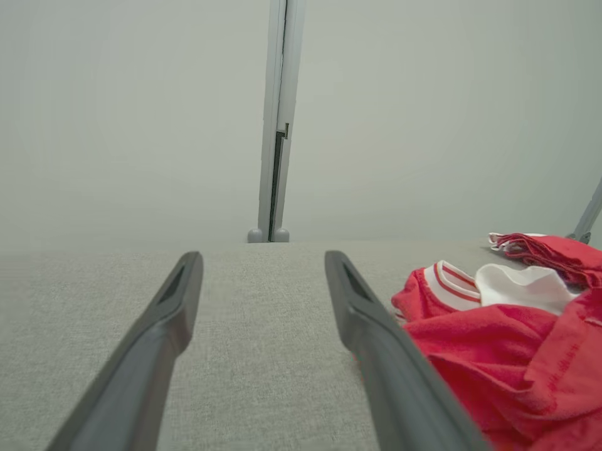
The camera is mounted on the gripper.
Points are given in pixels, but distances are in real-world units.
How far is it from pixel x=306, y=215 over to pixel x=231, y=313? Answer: Straight line: 55.4 centimetres.
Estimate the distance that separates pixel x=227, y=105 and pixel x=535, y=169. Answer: Straight line: 88.4 centimetres.
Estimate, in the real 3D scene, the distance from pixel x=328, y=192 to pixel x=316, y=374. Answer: Looks like 61.3 centimetres.
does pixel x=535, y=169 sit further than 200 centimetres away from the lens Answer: nope
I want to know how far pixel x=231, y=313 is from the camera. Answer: The camera is 29.2 centimetres from pixel x=231, y=313.
